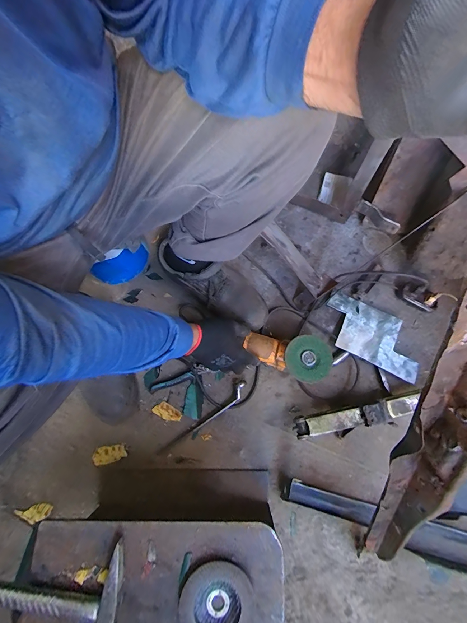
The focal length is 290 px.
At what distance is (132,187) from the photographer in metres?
0.371

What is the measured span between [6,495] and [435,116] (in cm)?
93.7

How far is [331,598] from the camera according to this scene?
563 millimetres

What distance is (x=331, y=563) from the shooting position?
579 millimetres

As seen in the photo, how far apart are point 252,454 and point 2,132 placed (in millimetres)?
654

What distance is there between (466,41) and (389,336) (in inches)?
24.95

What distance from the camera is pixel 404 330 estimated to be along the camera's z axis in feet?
2.281

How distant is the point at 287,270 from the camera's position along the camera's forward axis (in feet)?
2.453

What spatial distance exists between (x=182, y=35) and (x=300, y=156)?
0.158m

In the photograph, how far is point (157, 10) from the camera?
0.249 m

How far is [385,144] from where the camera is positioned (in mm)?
592

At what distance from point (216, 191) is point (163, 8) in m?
0.165

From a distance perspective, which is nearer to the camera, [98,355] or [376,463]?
[98,355]

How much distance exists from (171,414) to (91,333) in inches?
15.66

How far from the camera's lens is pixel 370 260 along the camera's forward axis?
74.7 cm

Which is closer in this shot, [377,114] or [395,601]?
[377,114]

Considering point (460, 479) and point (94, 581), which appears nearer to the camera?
point (460, 479)

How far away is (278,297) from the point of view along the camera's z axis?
728 millimetres

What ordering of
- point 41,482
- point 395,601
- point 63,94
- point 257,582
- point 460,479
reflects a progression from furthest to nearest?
point 41,482, point 395,601, point 257,582, point 460,479, point 63,94

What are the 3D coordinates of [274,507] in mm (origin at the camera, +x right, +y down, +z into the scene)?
(86, 404, 599)

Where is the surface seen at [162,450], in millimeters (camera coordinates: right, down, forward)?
(-152, 300, 632)

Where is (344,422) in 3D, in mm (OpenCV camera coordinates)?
(228, 224, 580)

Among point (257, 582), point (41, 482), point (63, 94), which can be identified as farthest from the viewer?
point (41, 482)
